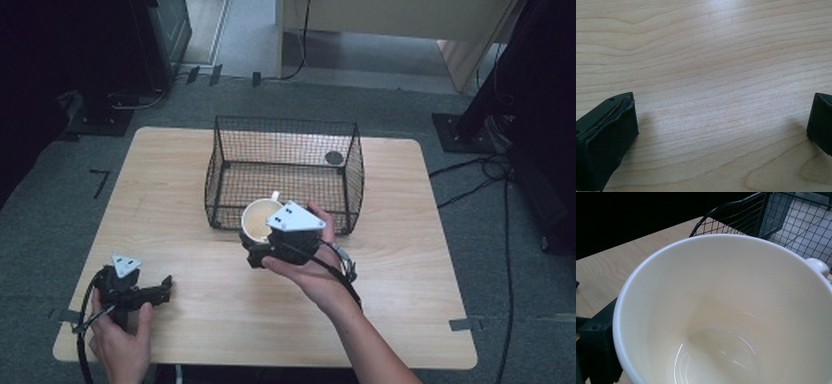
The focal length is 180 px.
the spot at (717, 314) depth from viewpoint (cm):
12.0
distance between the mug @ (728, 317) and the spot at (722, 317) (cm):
0.4
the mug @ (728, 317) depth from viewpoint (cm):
12.1
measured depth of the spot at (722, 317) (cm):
12.1
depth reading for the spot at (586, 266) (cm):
37.8
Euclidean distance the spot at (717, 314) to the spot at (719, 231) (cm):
45.9
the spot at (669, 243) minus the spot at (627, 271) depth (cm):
8.9
